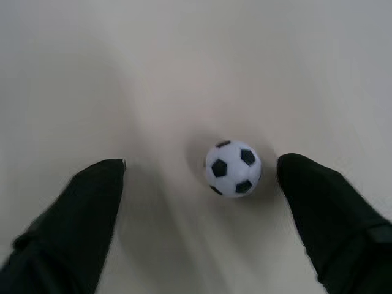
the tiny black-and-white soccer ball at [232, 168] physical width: 2.1 cm
